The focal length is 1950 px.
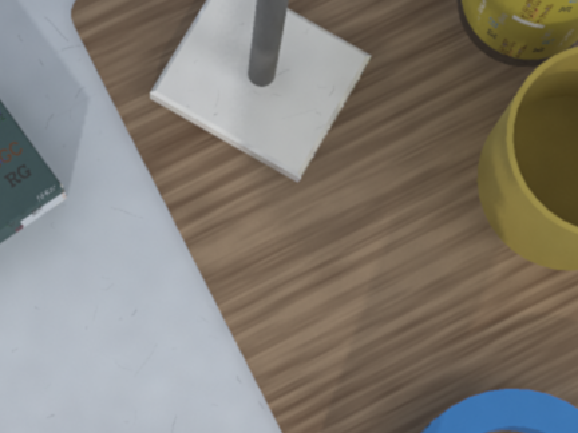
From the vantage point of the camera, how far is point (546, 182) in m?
0.972

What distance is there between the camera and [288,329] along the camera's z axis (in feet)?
3.136

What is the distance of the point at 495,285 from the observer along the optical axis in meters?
0.965

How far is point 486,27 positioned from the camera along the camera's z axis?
95.3cm

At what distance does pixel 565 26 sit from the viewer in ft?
3.004

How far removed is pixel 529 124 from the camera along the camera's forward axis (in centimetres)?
97.7

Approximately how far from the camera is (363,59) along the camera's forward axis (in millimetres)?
967

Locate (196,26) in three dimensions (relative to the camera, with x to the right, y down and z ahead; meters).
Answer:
(-0.046, -0.094, 0.966)

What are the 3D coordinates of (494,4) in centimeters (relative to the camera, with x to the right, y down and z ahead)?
(9.7, -10.0, 92.0)

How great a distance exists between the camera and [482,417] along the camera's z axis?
0.929m

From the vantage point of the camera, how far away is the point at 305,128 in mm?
959

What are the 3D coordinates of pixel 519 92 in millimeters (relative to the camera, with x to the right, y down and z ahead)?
(105, -57, 889)
